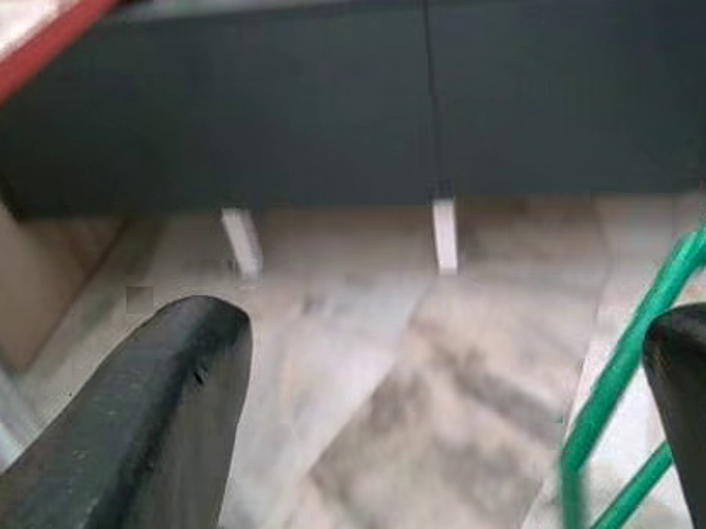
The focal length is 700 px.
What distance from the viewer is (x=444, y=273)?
1289 millimetres

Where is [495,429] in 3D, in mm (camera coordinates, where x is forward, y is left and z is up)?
(1006, -212, -244)

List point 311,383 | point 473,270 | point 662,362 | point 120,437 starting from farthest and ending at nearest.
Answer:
point 473,270
point 311,383
point 662,362
point 120,437

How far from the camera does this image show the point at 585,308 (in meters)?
1.16

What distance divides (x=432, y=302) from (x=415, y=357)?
0.13 m

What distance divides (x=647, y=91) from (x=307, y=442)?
699 mm

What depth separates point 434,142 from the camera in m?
1.03

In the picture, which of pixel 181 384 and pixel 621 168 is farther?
pixel 621 168

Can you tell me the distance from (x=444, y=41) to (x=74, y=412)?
0.93m

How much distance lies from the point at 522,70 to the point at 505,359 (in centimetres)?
44.8

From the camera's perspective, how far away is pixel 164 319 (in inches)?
3.58

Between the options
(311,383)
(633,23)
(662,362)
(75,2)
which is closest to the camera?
(662,362)

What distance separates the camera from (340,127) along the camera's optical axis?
41.03 inches

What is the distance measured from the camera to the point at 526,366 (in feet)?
3.57

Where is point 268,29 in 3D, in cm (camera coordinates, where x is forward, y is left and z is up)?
(96.2, 11.0, 31.5)

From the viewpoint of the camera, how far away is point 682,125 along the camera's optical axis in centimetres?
95.2

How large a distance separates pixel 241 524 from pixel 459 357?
421 mm

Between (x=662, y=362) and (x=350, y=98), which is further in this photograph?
(x=350, y=98)

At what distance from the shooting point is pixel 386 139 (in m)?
1.04

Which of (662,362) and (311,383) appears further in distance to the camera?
(311,383)

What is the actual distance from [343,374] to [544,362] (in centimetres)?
32.5

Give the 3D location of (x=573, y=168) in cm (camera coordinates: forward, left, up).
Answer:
(102.4, -33.2, 14.3)

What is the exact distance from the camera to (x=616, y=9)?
0.87m
